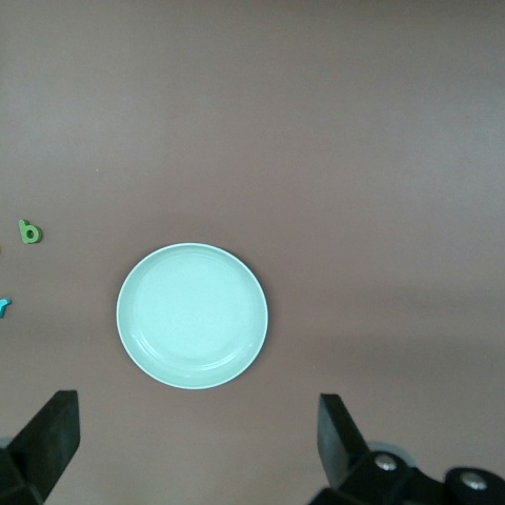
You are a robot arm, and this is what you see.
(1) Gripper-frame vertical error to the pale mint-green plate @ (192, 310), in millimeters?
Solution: down: 62 mm
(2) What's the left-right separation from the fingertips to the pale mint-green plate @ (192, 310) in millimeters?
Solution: left: 35 mm
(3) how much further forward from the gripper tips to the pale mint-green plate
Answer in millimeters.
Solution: 384 mm
